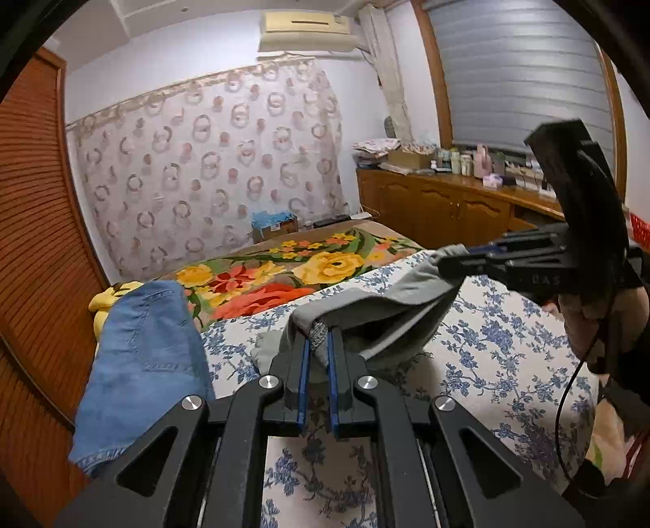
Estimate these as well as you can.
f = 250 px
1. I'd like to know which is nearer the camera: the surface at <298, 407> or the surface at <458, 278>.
Going with the surface at <298, 407>.
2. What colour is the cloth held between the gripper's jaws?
Grey
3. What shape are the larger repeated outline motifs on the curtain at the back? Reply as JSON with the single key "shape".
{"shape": "ring"}
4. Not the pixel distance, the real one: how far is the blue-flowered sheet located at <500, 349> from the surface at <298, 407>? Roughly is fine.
Approximately 341 millimetres.
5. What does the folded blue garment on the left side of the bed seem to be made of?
Denim
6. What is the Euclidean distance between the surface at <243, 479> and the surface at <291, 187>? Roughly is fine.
That's roughly 2125 millimetres.
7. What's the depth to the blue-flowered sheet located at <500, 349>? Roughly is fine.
Roughly 276 millimetres from the viewpoint.
